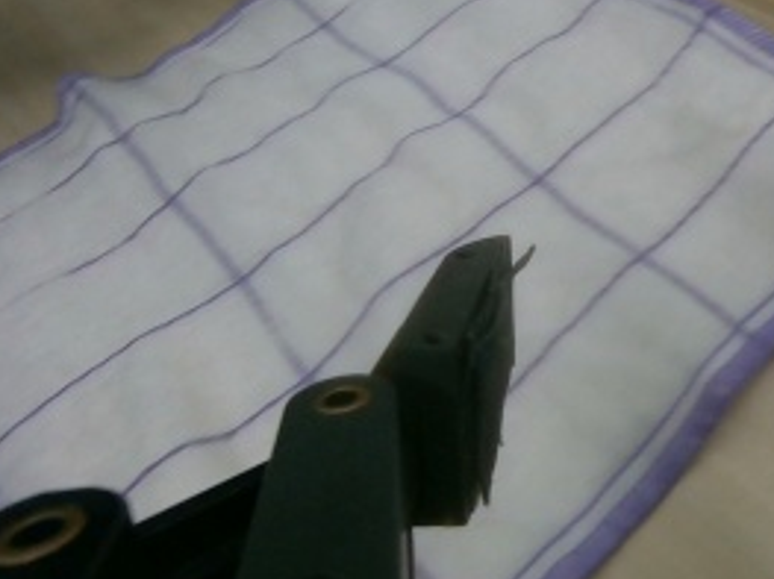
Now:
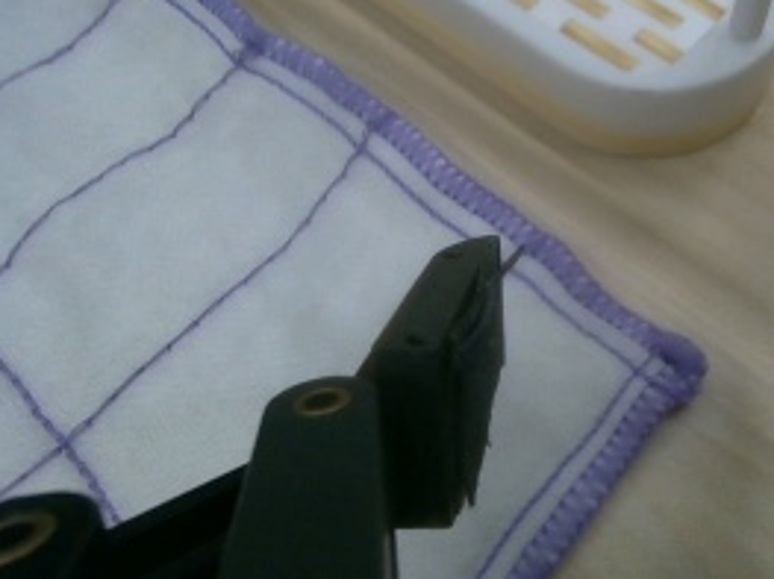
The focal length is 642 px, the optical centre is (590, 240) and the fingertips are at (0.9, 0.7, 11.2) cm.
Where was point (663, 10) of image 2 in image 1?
out of view
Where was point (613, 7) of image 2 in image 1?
out of view
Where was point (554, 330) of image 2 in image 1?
out of view
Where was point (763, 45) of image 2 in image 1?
out of view
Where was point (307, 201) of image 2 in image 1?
[665, 58]
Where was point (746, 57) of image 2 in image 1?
out of view
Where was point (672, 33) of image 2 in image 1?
out of view
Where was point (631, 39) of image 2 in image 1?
out of view
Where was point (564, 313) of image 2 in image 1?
out of view
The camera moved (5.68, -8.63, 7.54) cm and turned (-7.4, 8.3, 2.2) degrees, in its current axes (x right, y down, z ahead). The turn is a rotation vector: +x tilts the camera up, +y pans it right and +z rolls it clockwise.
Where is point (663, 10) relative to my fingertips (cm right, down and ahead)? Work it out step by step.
Same point in image 1: out of view, so can't triangulate
Depth ≈ 15.8 cm
Right of the camera = (x − centre x) × depth / focal length = (663 − 590) × 15.8 / 642 = 1.8 cm
Down from the camera = (y − centre y) × depth / focal length = (10 − 240) × 15.8 / 642 = -5.7 cm
From the fingertips = (right, down, depth) − fingertips = (1.8, -5.7, 15.8) − (0.9, 0.7, 11.2) = (0.9, -6.4, 4.6) cm
Would the fingertips close on that exact spot? no
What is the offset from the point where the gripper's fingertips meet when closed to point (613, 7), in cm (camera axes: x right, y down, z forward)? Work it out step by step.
Same point in image 1: out of view, so can't triangulate
Depth ≈ 15.9 cm
Right of the camera = (x − centre x) × depth / focal length = (613 − 590) × 15.9 / 642 = 0.6 cm
Down from the camera = (y − centre y) × depth / focal length = (7 − 240) × 15.9 / 642 = -5.8 cm
From the fingertips = (right, down, depth) − fingertips = (0.6, -5.8, 15.9) − (0.9, 0.7, 11.2) = (-0.3, -6.5, 4.7) cm
Would the fingertips close on that exact spot? no
